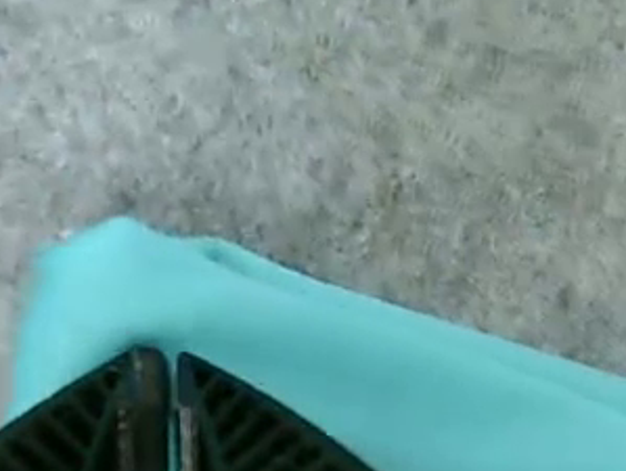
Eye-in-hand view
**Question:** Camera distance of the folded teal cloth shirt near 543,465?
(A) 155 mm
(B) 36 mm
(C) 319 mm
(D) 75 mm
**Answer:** A

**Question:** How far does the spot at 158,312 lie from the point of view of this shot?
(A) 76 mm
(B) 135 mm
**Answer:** B

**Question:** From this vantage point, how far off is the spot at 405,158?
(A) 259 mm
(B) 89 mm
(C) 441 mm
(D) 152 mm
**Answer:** D

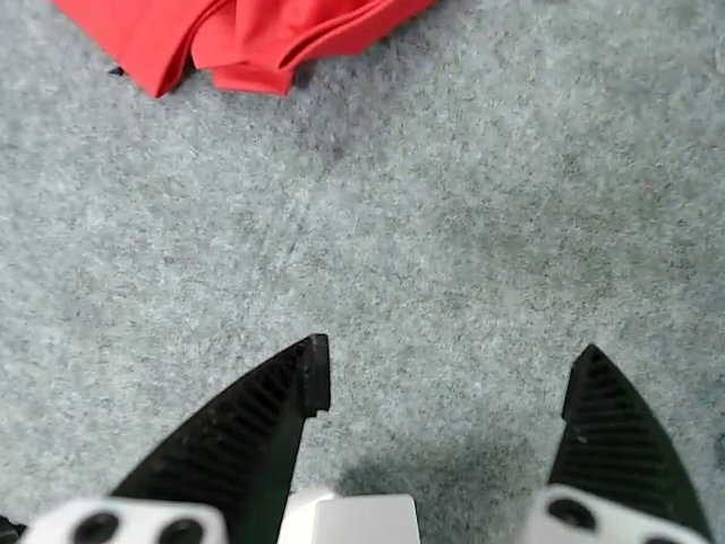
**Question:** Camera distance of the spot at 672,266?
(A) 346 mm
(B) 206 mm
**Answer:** B

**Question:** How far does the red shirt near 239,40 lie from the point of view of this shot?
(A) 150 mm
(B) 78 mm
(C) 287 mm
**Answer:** A

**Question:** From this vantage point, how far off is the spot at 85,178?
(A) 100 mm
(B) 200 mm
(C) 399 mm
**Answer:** B

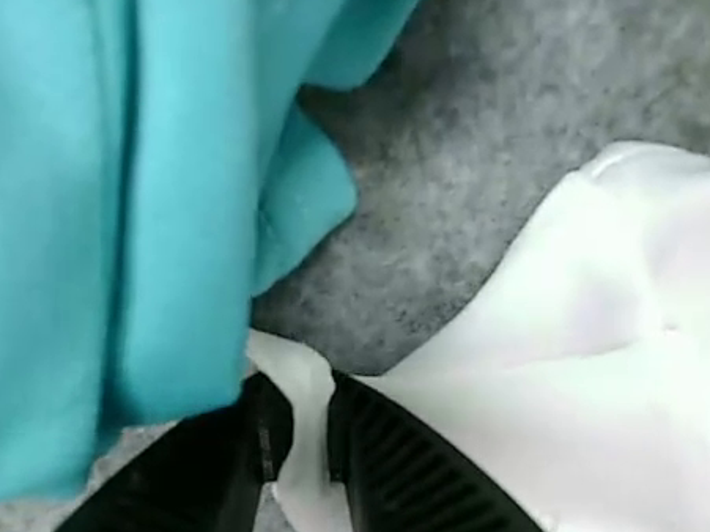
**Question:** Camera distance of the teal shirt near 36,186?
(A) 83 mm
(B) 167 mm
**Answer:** A

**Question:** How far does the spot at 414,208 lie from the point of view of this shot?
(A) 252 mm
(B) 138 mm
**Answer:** B

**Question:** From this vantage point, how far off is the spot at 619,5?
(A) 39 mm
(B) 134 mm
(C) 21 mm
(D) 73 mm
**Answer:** B

